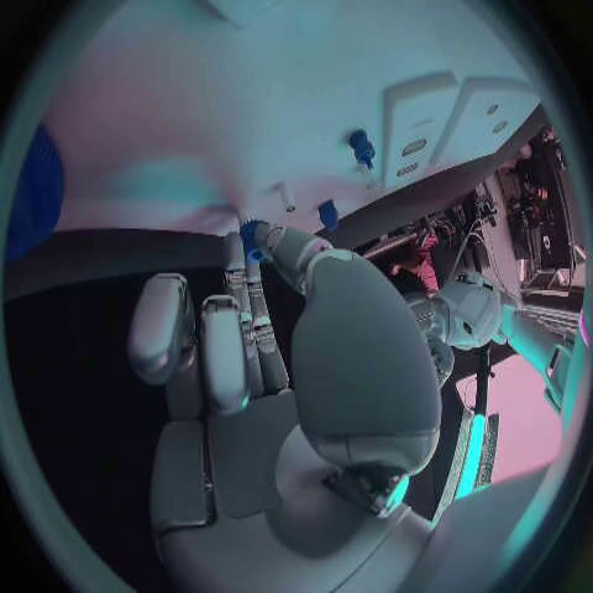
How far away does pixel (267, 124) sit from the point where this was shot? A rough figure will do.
7 centimetres
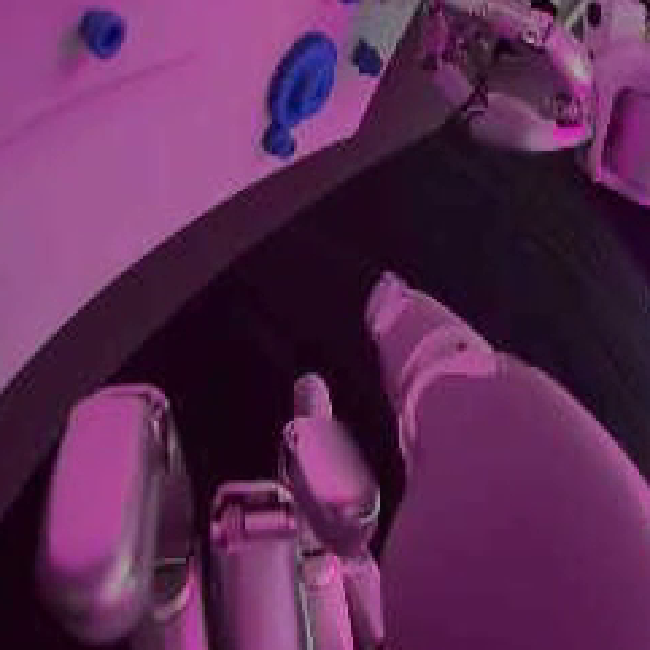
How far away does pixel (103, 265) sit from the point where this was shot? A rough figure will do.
21 centimetres
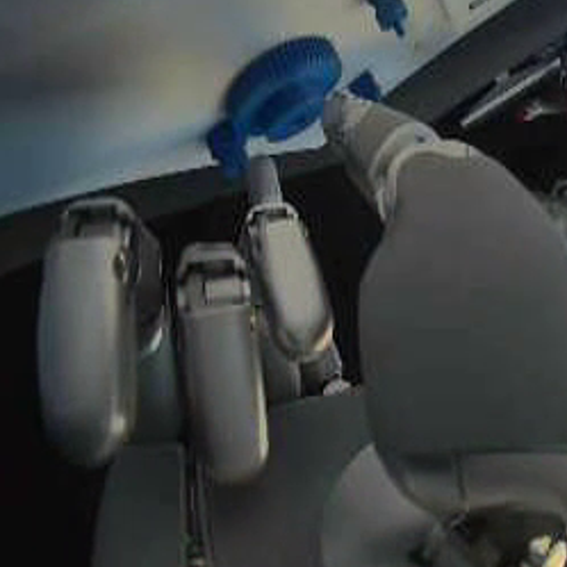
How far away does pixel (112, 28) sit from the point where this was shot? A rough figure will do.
7 centimetres
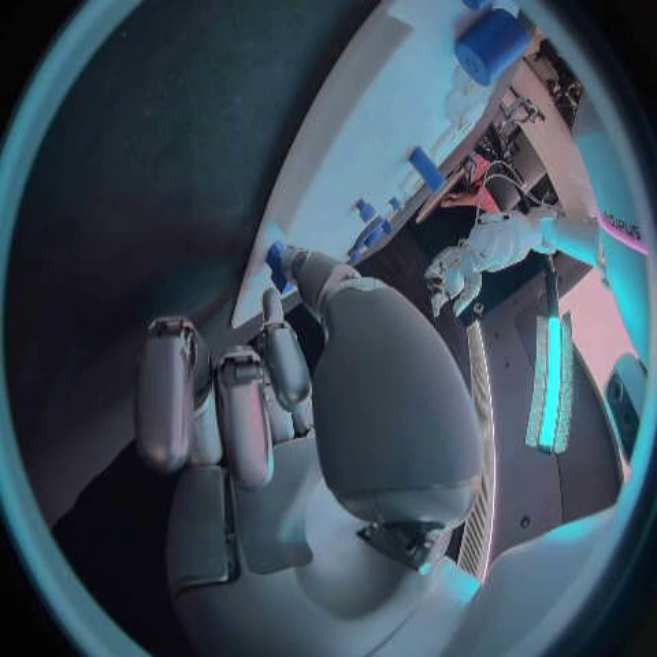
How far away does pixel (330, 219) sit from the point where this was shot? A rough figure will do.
13 centimetres
